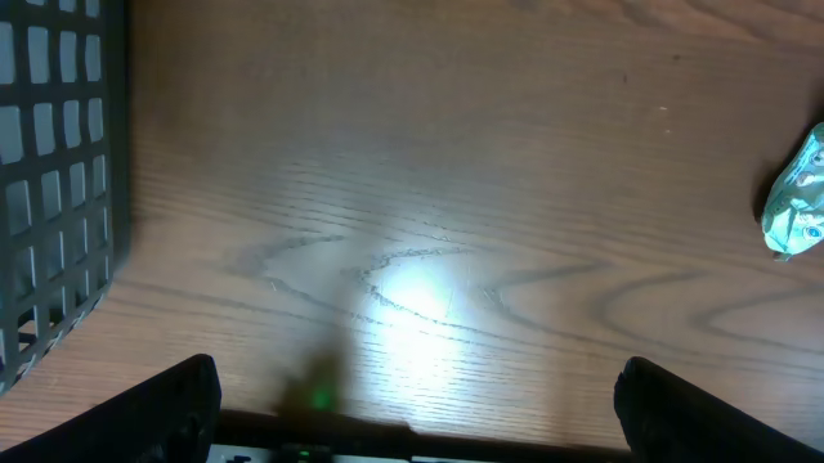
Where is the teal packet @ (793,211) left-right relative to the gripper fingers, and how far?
27.5 centimetres right.

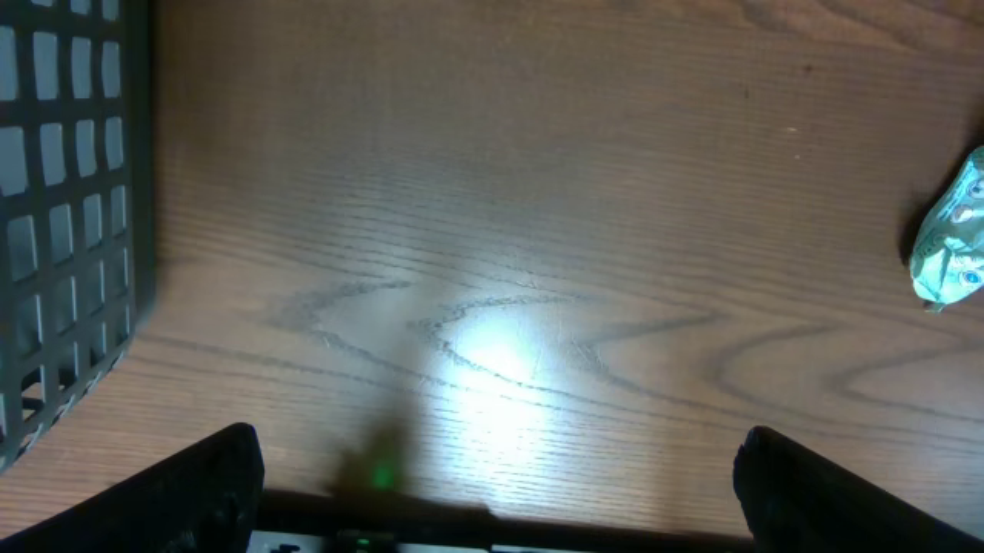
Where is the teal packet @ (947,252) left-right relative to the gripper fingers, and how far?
27.5 centimetres right.

